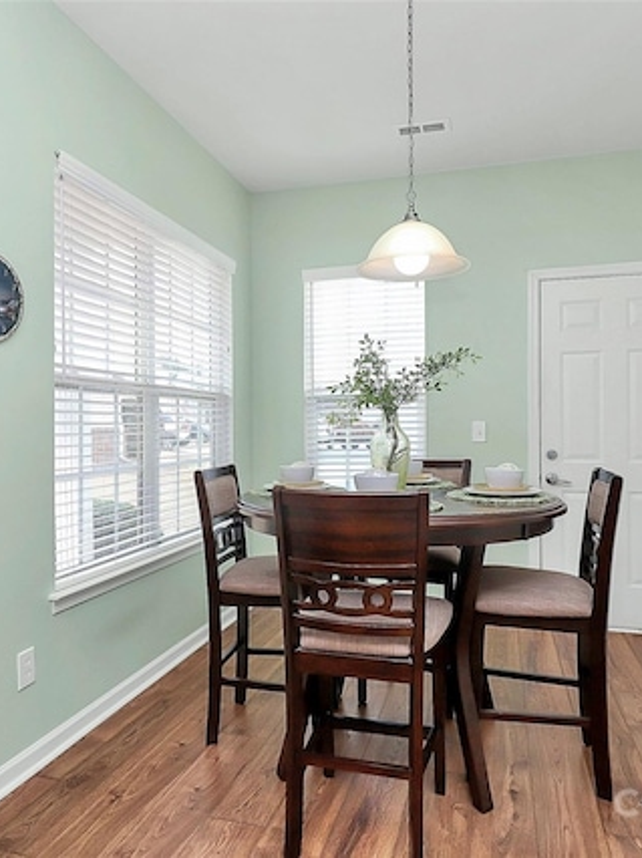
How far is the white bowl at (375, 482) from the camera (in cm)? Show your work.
Opposite edges: (353, 480), (398, 481)
Real size: about 14.9 cm
Size in the image = sqrt((398 - 353)^2 + (481 - 480)^2) = 45 px
Focal length: about 640 px
Distance = focal length * real size / size in the image = 640 * 14.9 / 45 = 211.9 cm
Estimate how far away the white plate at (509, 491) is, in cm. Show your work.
Opposite edges: (462, 491), (545, 493)
Real size: about 29.6 cm
Size in the image = sqrt((545 - 462)^2 + (493 - 491)^2) = 83 px
Distance = focal length * real size / size in the image = 640 * 29.6 / 83 = 228.2 cm
